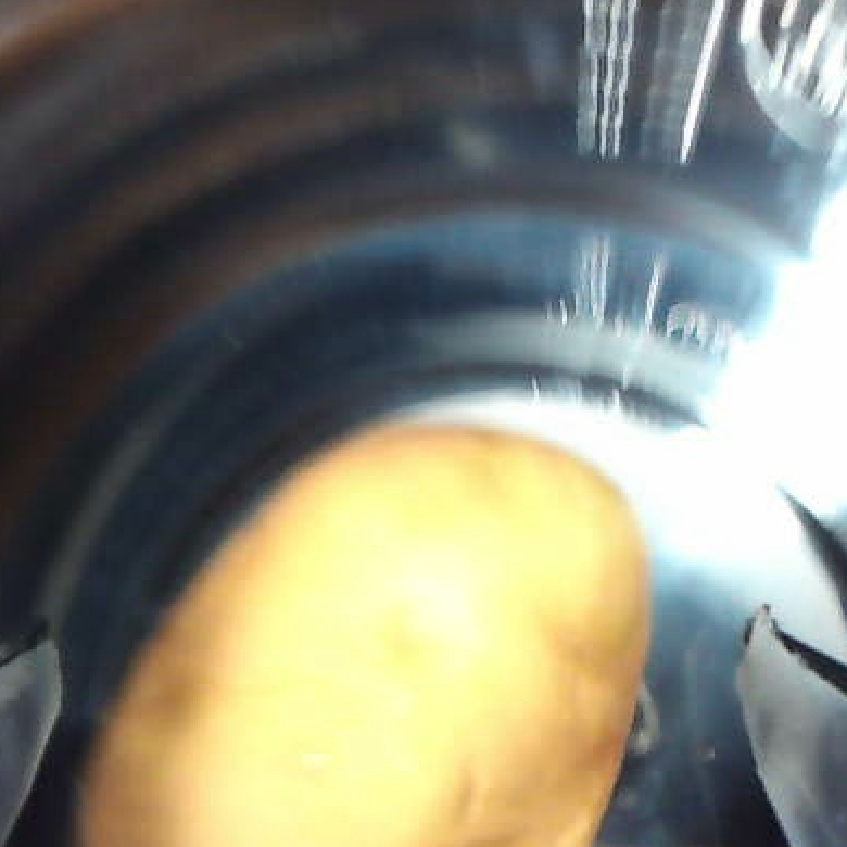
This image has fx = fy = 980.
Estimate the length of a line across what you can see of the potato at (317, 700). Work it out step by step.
Real span ≈ 6.0 cm
Edges: (118, 700), (635, 700)
Span in the image = 635 - 118 = 517 px
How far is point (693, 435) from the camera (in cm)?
19.3
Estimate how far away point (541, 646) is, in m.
0.104
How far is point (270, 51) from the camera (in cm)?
12.7
